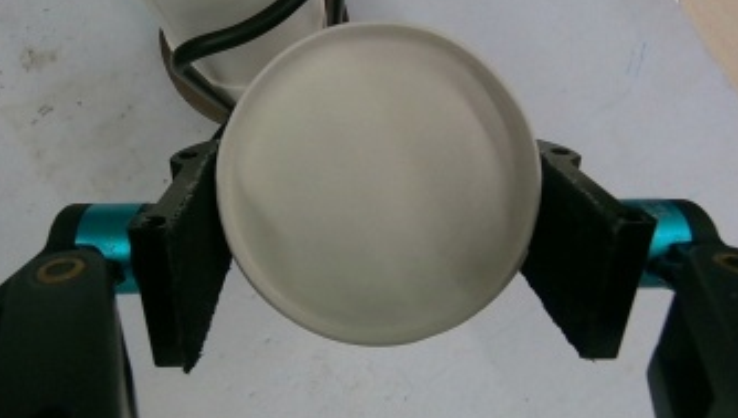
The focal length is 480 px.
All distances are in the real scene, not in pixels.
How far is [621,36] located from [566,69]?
0.122 feet

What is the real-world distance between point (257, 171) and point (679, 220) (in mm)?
75

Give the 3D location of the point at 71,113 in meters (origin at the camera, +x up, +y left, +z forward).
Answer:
(0.056, 0.175, 0.268)

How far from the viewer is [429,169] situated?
9.7 cm

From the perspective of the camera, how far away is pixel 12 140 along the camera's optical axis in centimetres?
26.7

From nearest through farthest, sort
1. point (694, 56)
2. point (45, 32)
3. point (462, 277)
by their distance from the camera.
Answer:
point (462, 277), point (45, 32), point (694, 56)

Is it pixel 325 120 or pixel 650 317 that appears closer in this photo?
pixel 325 120

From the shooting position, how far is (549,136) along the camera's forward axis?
28.6 cm

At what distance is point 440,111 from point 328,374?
0.221m

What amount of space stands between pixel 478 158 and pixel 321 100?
3.3 centimetres

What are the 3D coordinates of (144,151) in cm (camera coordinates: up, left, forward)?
(3.4, 13.2, 27.1)

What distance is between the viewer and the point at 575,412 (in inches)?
11.41

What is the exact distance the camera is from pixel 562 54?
285 millimetres

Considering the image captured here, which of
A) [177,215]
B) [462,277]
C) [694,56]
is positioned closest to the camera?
[177,215]

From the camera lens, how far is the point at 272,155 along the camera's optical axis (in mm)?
95

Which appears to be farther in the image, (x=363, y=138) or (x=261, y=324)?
(x=261, y=324)

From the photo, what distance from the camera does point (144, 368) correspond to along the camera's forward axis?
0.275m

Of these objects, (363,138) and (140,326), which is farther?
(140,326)

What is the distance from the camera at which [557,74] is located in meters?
0.285

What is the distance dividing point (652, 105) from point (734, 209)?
77 millimetres

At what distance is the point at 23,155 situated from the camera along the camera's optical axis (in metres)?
0.267

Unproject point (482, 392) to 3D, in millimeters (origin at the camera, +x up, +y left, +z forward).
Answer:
(-107, -65, 287)

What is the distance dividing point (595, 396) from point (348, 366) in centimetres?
14.5
